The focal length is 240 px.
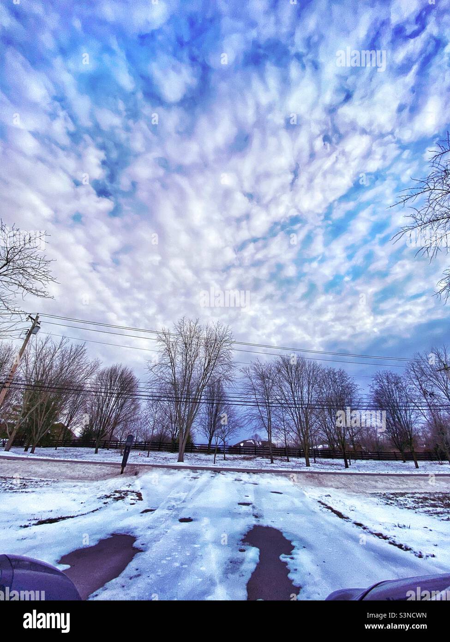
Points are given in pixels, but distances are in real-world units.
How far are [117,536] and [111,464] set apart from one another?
11.7 meters

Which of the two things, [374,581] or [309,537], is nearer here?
[374,581]

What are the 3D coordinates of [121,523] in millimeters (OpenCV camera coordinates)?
(-2416, 4708, 5535)

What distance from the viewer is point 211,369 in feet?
76.9

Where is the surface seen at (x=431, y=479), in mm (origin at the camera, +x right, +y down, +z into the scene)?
(13441, 10306, 15469)

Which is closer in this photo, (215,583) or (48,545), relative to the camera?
(215,583)

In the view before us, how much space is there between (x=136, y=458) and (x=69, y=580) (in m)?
21.9

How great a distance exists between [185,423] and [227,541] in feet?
56.5

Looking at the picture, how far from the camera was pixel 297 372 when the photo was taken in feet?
85.2

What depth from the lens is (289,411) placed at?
80.0 feet

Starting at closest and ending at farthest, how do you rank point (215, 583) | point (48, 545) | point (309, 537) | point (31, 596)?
1. point (31, 596)
2. point (215, 583)
3. point (48, 545)
4. point (309, 537)

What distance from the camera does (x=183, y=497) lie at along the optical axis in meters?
8.29

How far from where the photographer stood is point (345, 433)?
2539 cm

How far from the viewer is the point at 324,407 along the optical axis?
933 inches

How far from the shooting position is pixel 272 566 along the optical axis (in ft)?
12.8

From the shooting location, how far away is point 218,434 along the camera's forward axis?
32562 mm

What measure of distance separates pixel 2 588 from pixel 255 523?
20.1 feet

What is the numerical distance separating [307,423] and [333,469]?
13.7 feet

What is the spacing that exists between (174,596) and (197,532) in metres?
2.65

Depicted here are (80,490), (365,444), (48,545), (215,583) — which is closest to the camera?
(215,583)

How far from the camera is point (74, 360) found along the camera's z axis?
25.6 m

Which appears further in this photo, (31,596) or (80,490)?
(80,490)

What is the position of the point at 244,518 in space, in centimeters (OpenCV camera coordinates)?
(52, 532, 642)
